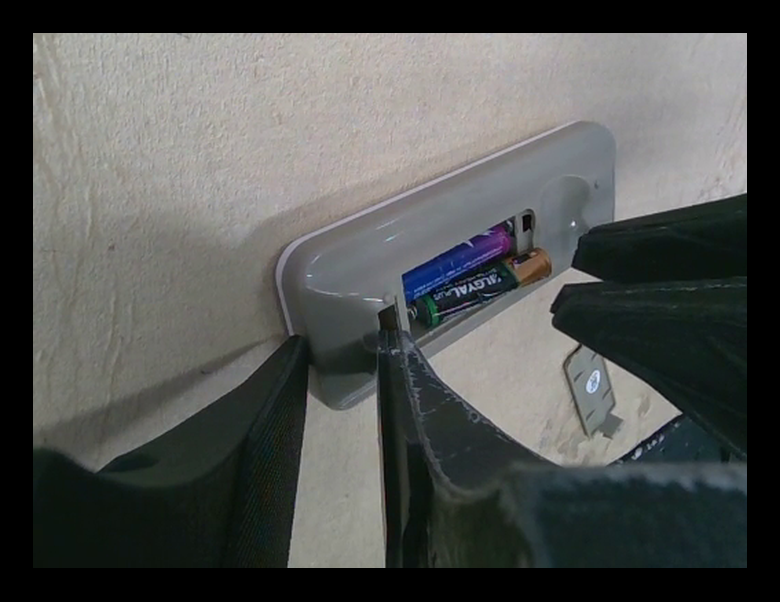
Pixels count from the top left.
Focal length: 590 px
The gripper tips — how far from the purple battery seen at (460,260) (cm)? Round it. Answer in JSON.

{"answer_cm": 4}

